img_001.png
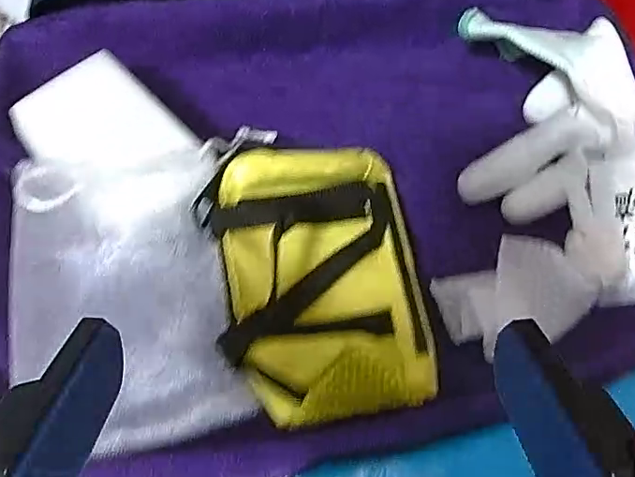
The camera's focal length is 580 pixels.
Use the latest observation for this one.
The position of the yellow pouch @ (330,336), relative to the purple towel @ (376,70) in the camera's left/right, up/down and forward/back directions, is 2.8 cm left, 10.7 cm down and 10.7 cm back.
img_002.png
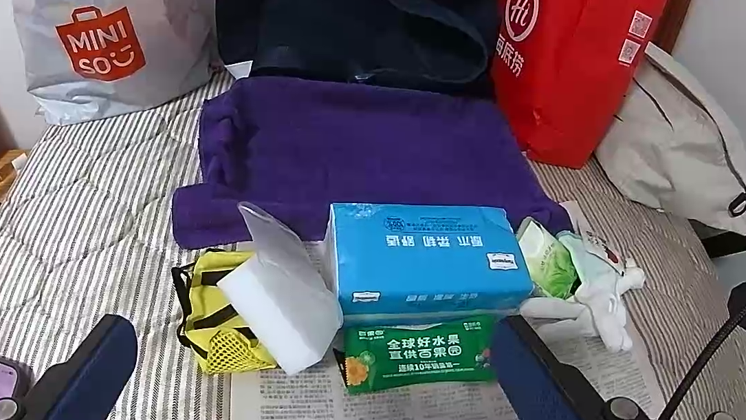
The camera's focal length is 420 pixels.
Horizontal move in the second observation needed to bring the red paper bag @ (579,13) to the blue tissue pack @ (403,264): left.
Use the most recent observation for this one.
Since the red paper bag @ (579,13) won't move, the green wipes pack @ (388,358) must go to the right in the image to meet it.
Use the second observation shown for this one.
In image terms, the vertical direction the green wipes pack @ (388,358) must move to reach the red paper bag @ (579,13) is up.
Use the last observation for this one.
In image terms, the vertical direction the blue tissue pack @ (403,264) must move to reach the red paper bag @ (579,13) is up.
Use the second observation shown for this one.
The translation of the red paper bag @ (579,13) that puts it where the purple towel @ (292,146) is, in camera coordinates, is 30.5 cm left, 13.9 cm down and 11.3 cm forward.
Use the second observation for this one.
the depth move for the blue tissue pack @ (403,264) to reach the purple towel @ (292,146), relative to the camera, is farther
